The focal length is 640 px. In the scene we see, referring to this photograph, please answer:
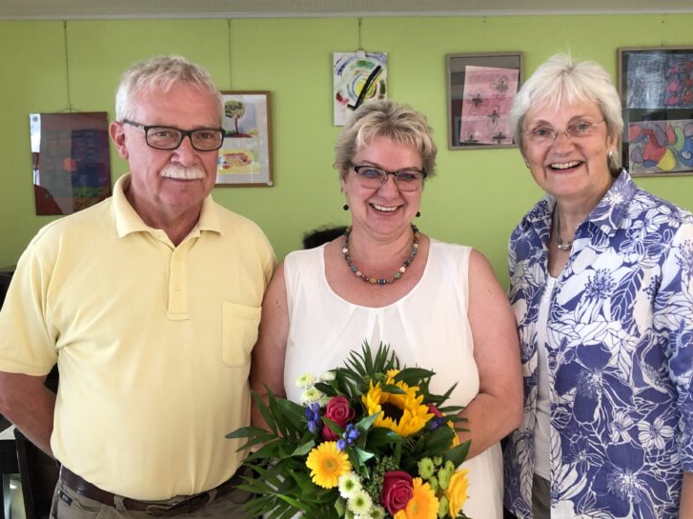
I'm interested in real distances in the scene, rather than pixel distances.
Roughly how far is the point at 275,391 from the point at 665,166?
11.6ft

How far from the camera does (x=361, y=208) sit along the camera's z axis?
159cm

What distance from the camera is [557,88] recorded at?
1556 millimetres

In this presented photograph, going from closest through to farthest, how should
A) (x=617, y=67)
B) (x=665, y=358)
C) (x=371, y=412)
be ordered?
(x=371, y=412), (x=665, y=358), (x=617, y=67)

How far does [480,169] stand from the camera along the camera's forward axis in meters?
4.25

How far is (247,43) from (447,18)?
4.32 ft

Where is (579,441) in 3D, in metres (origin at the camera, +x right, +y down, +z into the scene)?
(0.57, 0.45, 1.54)

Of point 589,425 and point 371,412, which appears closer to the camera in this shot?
point 371,412

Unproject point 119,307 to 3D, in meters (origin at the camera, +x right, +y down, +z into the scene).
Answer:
(-0.54, 0.11, 1.55)

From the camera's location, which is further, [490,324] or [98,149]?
[98,149]

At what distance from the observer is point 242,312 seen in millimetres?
1625

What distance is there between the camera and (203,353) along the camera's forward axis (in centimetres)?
157

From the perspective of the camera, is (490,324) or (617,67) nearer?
(490,324)

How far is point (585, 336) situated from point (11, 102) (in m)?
4.17

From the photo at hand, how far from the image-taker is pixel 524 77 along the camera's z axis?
415 cm

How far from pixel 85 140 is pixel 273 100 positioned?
1.27 metres

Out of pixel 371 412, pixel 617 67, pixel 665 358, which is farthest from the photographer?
pixel 617 67

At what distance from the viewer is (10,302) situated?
1.59 m

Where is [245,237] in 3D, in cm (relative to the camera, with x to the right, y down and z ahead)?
(-27, -6, 172)

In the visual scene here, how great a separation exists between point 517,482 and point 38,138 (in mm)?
3909

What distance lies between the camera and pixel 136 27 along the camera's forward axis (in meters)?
4.26

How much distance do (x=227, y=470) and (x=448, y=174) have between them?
3.02 m

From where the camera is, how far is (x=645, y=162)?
417 centimetres
